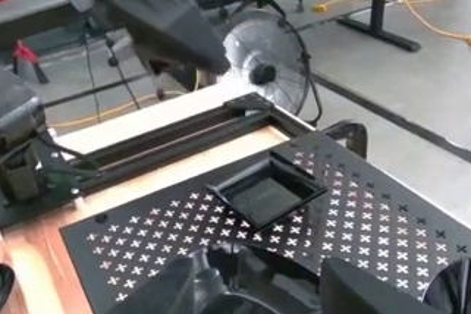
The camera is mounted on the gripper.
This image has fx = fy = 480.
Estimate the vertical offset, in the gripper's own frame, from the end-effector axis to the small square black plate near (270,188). Down by 6.6 cm.
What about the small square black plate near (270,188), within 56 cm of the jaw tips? Yes.
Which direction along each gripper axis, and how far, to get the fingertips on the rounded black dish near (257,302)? Right by 0.8 cm; down by 8.2 cm; forward by 11.2 cm.
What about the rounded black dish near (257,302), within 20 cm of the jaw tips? Yes.
